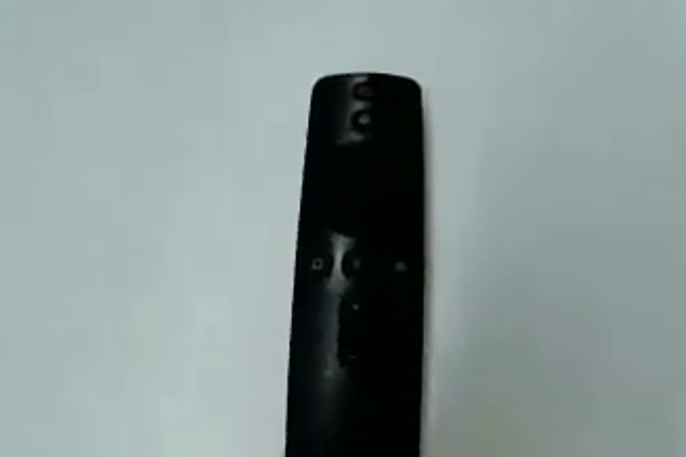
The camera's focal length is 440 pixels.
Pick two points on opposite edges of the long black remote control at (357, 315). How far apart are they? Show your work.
Physical size: about 3.5 cm
Opposite edges: (293, 310), (424, 322)
Size in pixels = sqrt((424 - 293)^2 + (322 - 310)^2) = 132 px
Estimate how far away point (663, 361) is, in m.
0.128
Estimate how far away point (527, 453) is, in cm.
12.3
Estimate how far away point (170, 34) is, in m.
0.165
